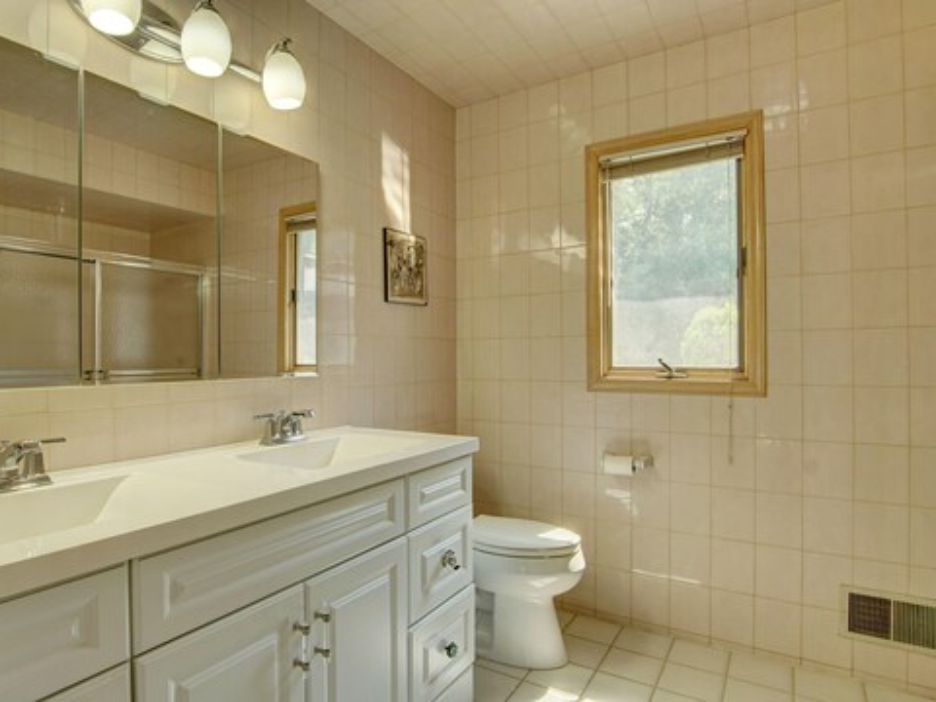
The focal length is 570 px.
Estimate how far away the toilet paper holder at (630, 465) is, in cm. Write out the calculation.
Edge pixels: (601, 464), (653, 466)
Actual size ≈ 20.7 cm
Size in pixels = √((653 - 601)² + (466 - 464)²) = 52 px
Distance from the camera = focal length · actual size / size in pixels = 570 · 20.7 / 52 = 226.9 cm
